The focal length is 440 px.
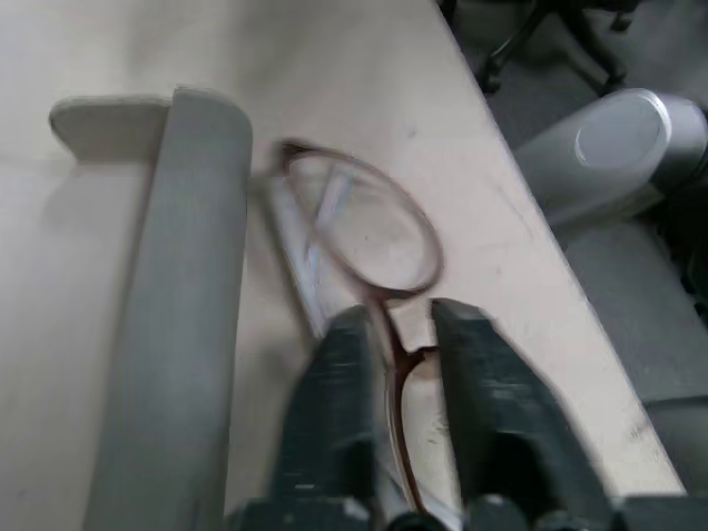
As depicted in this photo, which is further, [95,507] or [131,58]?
[131,58]

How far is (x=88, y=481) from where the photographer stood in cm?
10.4

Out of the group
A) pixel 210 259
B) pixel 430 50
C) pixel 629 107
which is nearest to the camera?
pixel 210 259

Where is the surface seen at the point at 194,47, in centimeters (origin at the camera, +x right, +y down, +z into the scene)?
(-6.6, -9.1, 18.1)

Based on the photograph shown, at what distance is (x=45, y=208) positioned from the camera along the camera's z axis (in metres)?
0.131

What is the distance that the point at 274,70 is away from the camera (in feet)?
0.590

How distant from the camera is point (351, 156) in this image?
6.40 inches

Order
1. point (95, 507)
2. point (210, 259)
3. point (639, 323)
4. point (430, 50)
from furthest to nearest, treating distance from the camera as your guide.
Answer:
point (639, 323) → point (430, 50) → point (210, 259) → point (95, 507)

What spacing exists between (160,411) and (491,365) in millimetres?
61

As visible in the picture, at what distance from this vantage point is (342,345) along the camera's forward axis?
0.280 ft

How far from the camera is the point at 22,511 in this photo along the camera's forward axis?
101 millimetres

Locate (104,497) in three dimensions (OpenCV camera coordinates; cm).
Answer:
(-4.3, 4.0, 7.5)

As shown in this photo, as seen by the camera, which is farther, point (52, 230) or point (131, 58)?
point (131, 58)

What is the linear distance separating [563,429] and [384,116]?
0.140 meters

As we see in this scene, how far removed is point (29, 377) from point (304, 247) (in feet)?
0.261

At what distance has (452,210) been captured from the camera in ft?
0.510

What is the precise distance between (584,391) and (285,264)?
0.095m

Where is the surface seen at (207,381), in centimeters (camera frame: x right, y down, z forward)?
(-3.0, 2.3, 8.8)

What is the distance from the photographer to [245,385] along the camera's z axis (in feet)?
0.377

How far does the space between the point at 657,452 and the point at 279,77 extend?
0.181m

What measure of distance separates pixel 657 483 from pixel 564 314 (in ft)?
0.164

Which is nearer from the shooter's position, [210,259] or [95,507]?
[95,507]

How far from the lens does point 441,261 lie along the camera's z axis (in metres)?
0.142
